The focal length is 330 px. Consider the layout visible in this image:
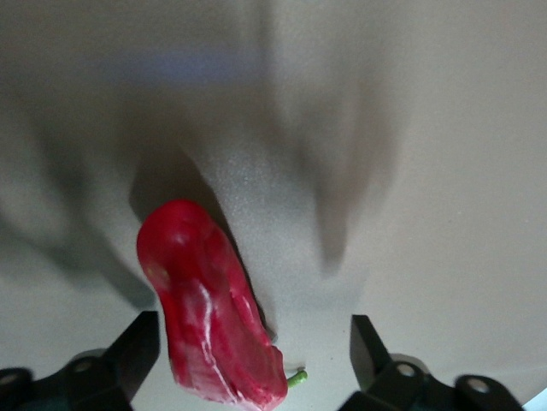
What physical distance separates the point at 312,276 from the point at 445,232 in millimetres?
68

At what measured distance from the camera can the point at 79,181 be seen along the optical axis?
103 millimetres

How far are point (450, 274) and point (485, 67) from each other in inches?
4.63

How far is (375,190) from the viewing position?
13.2cm

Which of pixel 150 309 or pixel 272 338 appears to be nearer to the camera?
pixel 150 309

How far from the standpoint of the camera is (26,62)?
8.0 centimetres

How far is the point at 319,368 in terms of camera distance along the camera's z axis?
23.0cm

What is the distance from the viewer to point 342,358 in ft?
0.75

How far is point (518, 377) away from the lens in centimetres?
34.4

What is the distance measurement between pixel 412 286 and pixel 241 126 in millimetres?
138

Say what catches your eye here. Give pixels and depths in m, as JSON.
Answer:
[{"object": "chili", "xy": [209, 304], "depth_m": 0.109}]

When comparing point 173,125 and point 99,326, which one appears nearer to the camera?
point 173,125

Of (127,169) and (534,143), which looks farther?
(534,143)

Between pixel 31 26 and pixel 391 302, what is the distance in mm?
195

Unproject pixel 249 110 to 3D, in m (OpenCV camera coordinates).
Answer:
(-0.008, -0.030, 0.100)

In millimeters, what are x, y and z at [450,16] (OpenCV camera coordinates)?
(50, -55, 94)

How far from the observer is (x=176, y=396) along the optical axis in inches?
8.36

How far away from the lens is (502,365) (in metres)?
0.31
